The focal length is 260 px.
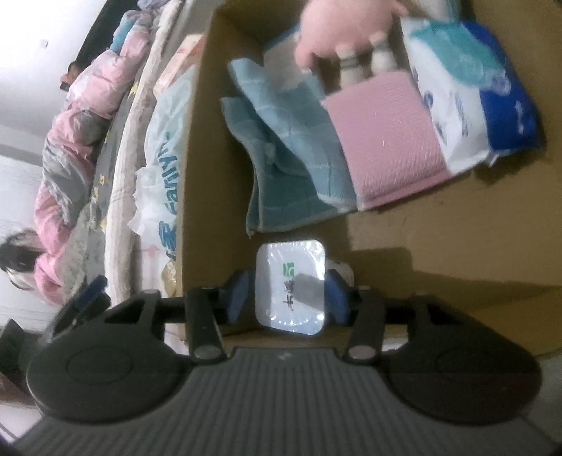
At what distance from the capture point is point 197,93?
0.21 m

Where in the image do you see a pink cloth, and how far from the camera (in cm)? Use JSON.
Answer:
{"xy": [386, 140], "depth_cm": 18.3}

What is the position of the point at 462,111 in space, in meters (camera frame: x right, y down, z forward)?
(0.110, -0.066, 0.127)

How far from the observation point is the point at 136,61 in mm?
740

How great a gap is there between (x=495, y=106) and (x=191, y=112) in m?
0.23

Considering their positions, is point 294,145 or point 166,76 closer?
point 294,145

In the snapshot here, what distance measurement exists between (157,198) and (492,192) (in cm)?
30.5

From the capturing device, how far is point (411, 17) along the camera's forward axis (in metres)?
0.18

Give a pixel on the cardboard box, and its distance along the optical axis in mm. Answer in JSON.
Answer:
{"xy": [403, 224], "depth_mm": 194}

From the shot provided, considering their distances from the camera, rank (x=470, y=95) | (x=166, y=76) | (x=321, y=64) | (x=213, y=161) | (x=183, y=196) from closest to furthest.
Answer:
(x=470, y=95) < (x=183, y=196) < (x=213, y=161) < (x=321, y=64) < (x=166, y=76)

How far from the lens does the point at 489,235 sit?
0.493 feet

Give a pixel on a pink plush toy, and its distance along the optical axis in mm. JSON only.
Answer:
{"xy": [347, 25], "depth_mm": 195}

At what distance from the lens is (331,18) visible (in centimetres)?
19.7

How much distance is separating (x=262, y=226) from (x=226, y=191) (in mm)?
41

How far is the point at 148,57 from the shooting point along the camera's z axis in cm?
68.1

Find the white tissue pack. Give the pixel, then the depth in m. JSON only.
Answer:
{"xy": [291, 286], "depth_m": 0.129}

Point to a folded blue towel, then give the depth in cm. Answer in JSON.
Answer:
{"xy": [288, 147], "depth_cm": 21.6}

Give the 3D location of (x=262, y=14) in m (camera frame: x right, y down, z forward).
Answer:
(-0.030, -0.266, 0.270)

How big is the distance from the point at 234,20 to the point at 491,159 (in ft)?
1.09

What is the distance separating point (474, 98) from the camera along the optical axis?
12.2 centimetres

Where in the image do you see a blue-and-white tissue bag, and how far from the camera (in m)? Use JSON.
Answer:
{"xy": [467, 105], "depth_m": 0.124}

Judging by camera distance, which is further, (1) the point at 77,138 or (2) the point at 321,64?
(1) the point at 77,138

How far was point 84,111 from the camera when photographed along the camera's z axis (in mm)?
837
